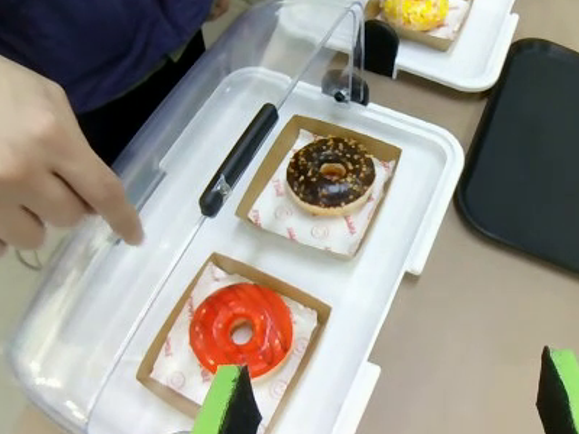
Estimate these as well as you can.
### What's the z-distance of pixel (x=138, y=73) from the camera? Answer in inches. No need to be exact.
27in.

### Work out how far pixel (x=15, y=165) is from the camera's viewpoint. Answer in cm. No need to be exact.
22cm.

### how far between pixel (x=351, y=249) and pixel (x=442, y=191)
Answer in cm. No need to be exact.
12cm.

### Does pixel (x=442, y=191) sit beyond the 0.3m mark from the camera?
Yes.

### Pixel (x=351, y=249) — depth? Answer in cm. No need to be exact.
53cm.

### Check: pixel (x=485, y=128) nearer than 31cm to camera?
No.

